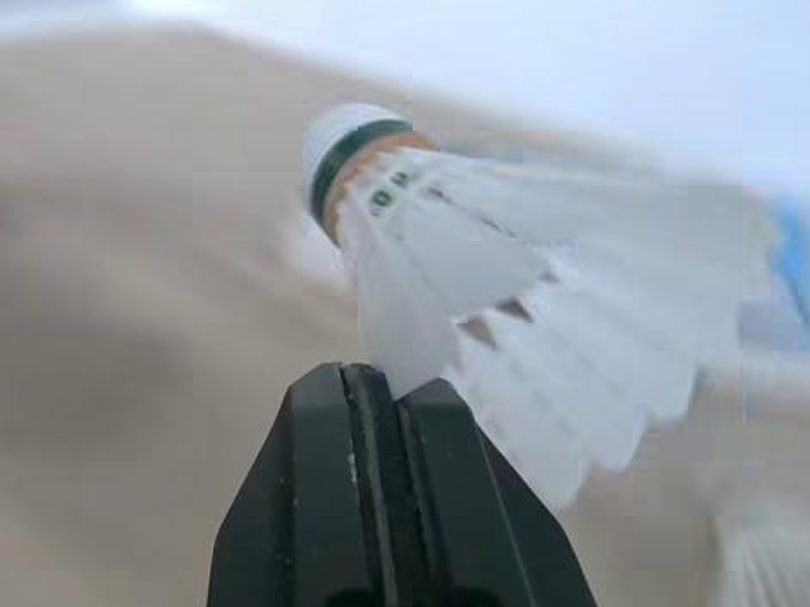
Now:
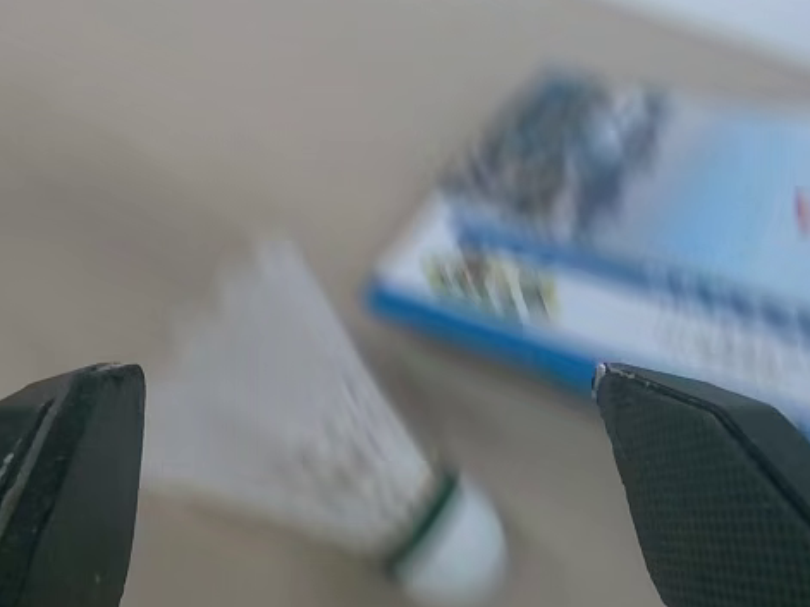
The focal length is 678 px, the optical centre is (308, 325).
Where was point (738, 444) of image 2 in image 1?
on the gripper
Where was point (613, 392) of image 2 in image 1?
on the gripper
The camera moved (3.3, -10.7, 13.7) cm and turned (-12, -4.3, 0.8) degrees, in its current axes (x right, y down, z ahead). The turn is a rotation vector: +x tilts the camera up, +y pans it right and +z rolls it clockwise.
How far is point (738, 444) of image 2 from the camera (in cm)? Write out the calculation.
In image 1: it moves with the camera, so can't triangulate
Depth ≈ 7.0 cm
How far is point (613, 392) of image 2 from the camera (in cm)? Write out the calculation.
In image 1: it moves with the camera, so can't triangulate
Depth ≈ 9.8 cm
